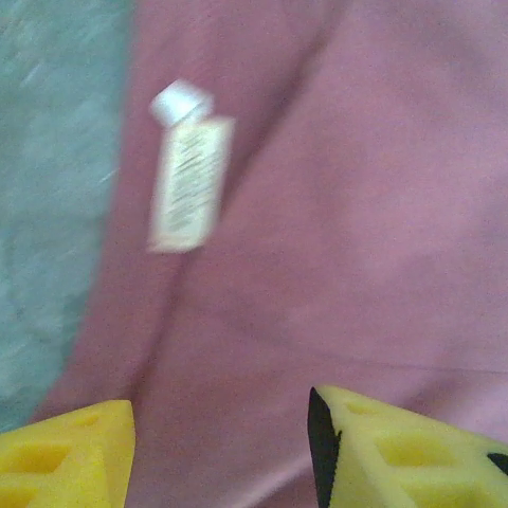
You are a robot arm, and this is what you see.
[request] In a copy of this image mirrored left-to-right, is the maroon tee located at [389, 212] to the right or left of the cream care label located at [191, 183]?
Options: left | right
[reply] left
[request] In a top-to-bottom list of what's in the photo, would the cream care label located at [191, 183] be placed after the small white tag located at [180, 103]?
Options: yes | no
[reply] yes
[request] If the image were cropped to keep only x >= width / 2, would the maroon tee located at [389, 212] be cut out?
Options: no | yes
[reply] no
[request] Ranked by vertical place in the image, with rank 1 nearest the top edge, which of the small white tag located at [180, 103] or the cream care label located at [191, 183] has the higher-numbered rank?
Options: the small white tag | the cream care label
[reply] the cream care label
